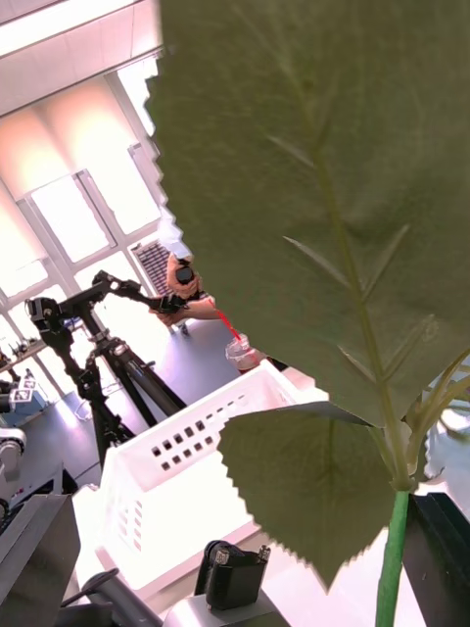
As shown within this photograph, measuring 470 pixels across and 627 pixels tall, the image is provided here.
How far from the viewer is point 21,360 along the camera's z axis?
3.983 m

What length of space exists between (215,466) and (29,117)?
14.147 ft

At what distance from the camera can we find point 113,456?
734 mm

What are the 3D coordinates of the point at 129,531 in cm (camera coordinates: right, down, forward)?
(-16.0, 34.6, 60.9)

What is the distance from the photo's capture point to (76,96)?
3.889 m

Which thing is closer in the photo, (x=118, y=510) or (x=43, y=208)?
(x=118, y=510)

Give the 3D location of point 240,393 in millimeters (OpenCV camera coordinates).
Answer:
(21, 159, 779)

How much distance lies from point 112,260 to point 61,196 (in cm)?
85.6

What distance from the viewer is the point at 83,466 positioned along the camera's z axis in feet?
8.560

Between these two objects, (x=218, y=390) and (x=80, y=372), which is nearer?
(x=218, y=390)

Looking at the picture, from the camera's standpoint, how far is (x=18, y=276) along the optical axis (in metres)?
4.225

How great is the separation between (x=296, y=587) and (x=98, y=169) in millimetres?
4394

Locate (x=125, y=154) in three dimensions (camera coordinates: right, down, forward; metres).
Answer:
(-1.134, -1.747, 4.163)

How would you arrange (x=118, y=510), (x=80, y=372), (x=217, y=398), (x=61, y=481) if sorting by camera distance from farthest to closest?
1. (x=61, y=481)
2. (x=80, y=372)
3. (x=217, y=398)
4. (x=118, y=510)

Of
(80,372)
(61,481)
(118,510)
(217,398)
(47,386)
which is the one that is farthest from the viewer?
(47,386)

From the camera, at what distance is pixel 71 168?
13.293 feet

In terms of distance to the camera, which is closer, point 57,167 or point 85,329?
point 85,329

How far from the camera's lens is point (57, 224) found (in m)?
4.222

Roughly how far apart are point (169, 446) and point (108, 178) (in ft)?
13.223

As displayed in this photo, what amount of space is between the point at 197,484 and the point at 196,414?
12.9 centimetres

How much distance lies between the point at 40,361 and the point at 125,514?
13.664 ft

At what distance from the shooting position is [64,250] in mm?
4290

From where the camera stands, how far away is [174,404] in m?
1.098
